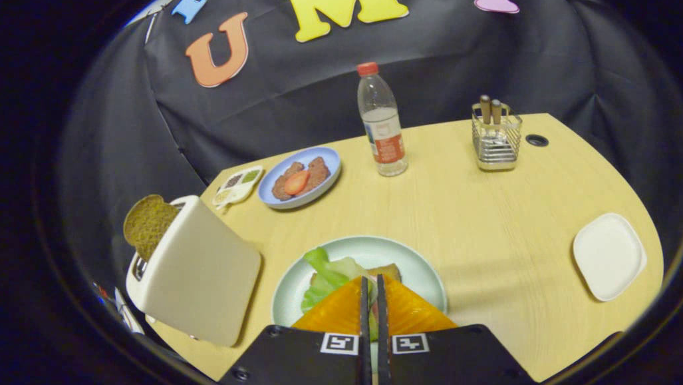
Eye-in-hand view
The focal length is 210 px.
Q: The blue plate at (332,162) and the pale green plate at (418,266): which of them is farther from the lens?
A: blue plate
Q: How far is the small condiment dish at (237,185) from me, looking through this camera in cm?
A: 59.4
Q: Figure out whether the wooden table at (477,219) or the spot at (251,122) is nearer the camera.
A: wooden table at (477,219)
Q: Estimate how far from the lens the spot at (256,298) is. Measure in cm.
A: 27.9
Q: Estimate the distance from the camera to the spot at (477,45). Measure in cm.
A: 39.6
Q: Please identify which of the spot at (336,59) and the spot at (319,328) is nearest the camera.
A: spot at (319,328)
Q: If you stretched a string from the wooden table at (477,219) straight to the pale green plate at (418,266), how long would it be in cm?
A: 12.4
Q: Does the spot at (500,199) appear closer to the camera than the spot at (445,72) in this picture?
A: Yes.
